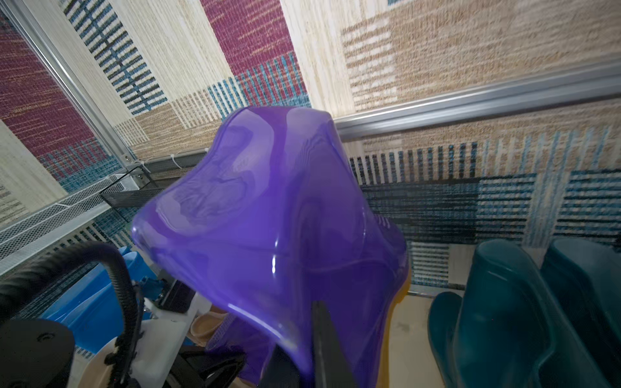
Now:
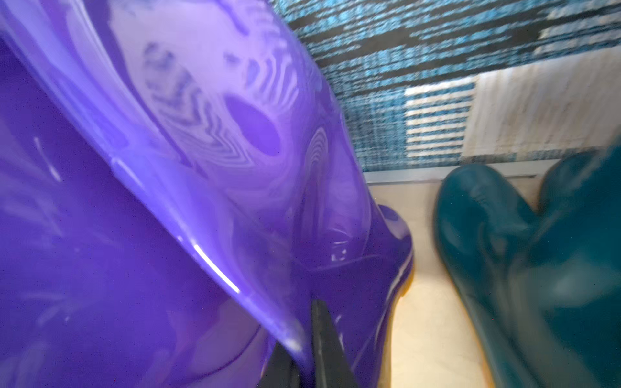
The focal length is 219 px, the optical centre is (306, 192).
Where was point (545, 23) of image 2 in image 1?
[475, 231]
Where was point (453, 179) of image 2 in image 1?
[439, 299]
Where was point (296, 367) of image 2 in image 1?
on the gripper
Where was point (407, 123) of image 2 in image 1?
[413, 258]
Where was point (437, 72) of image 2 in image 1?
[427, 238]
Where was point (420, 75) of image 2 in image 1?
[418, 238]
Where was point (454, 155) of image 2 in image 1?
[444, 281]
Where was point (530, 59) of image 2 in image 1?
[473, 243]
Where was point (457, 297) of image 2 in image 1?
[441, 375]
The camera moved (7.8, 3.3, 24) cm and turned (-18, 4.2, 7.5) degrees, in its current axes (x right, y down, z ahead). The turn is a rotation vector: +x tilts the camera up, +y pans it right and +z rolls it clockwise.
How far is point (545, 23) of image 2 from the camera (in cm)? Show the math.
In image 1: (475, 231)
Lens distortion: small, but non-square pixels can throw off triangulation
Depth by eye ≈ 18.9 cm
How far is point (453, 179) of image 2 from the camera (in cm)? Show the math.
In image 1: (439, 299)
Lens distortion: small, but non-square pixels can throw off triangulation
Depth by eye ≈ 24.1 cm
